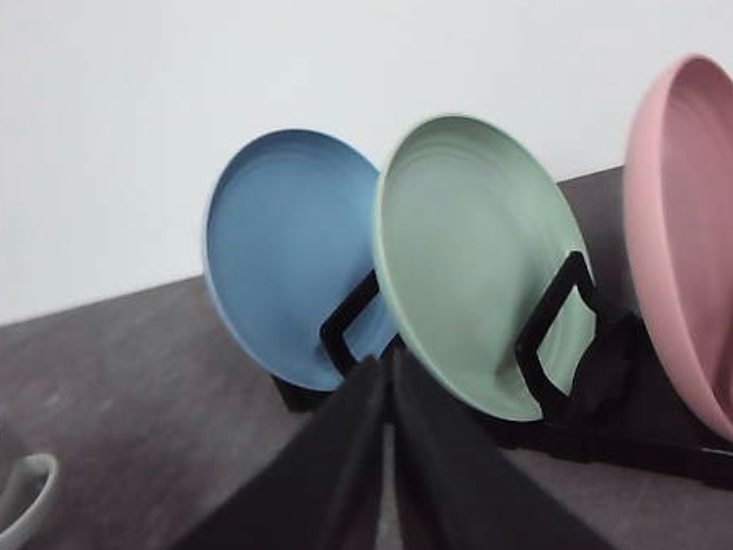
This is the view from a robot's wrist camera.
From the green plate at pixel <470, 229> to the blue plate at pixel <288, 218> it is 14.9 cm.
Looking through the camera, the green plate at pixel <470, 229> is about 49.8 cm away.
